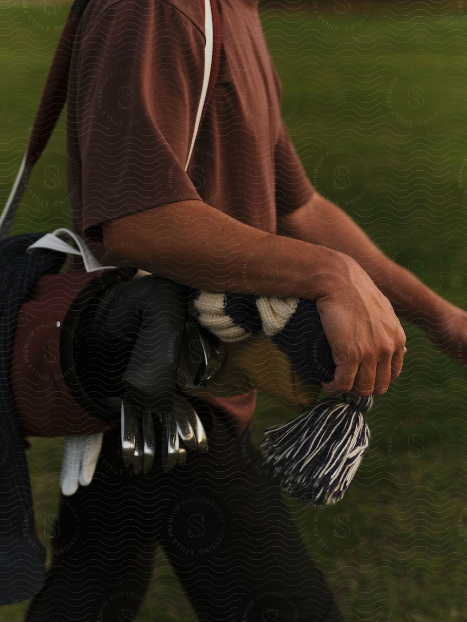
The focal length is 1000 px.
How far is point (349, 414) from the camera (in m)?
1.11
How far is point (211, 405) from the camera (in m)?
1.23
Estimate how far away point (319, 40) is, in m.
1.41
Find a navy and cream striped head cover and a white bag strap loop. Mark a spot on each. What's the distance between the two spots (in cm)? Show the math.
Navy and cream striped head cover: pixel (315, 432), depth ≈ 110.6 cm
White bag strap loop: pixel (66, 248), depth ≈ 117.9 cm
Offset across the image ≈ 35.5 cm
Depth offset = 117.9 - 110.6 = 7.3 cm
Straight-line distance = sqrt(offset across the image^2 + depth offset^2) = sqrt(35.5^2 + 7.3^2) = 36.2 cm
